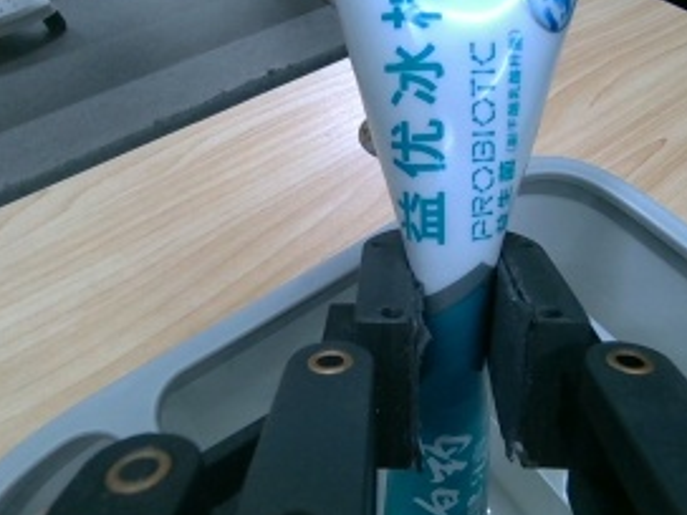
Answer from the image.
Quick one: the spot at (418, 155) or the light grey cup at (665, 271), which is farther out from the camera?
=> Between the light grey cup at (665, 271) and the spot at (418, 155), the one lying at greater depth is the light grey cup at (665, 271).
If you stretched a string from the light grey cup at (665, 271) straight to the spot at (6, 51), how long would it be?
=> A straight line from the light grey cup at (665, 271) to the spot at (6, 51) would be 179.2 cm long.
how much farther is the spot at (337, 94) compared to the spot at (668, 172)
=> From the camera, the spot at (337, 94) is more distant than the spot at (668, 172) by 6.3 cm.
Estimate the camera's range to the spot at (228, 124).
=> The spot at (228, 124) is at a depth of 32.6 cm.
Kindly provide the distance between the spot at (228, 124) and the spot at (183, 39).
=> The segment joining the spot at (228, 124) and the spot at (183, 39) has a length of 133.4 cm.
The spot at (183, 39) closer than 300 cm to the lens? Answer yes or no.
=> Yes
